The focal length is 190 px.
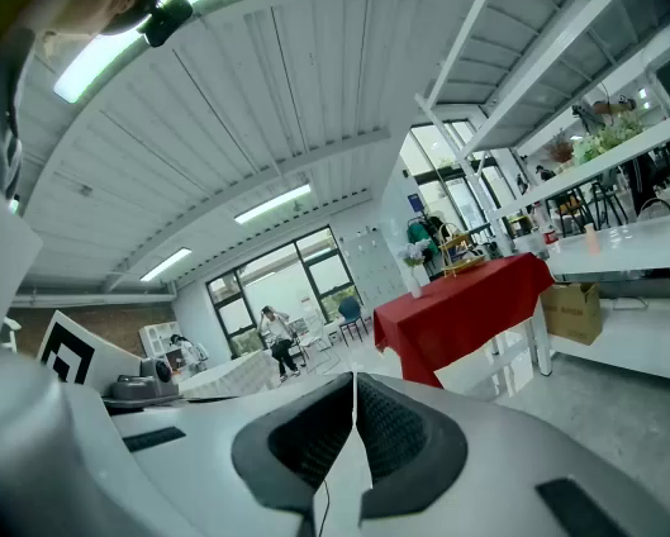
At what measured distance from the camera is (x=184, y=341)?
119.14 inches

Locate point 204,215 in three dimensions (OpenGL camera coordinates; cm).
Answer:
(-180.1, 73.6, -240.0)

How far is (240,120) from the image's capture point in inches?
63.60

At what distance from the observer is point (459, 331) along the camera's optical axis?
0.651 m

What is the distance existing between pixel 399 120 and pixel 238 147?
1.986 meters

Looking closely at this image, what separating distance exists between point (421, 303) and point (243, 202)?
119.55 inches

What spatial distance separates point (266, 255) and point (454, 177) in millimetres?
5336

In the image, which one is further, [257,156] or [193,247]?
[193,247]

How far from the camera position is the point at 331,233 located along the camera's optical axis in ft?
14.398

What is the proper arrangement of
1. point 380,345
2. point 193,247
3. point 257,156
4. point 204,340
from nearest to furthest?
1. point 380,345
2. point 257,156
3. point 193,247
4. point 204,340

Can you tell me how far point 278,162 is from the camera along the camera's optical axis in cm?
240.4

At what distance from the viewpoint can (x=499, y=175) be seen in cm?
432.0

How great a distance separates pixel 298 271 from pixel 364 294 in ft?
5.322

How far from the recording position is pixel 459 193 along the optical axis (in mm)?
4424

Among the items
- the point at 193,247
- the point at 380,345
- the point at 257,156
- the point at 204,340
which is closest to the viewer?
the point at 380,345

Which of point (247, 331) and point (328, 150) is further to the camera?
point (247, 331)

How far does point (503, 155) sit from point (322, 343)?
7.223 meters

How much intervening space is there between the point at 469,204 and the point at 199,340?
25.606ft

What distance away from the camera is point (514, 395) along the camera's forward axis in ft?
2.205

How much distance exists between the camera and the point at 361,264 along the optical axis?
3.717 meters

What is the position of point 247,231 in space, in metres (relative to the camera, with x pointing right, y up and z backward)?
(-1.804, 0.778, -3.829)

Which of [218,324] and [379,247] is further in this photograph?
[218,324]

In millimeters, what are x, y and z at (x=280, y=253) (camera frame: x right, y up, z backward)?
(-1264, 343, -4425)
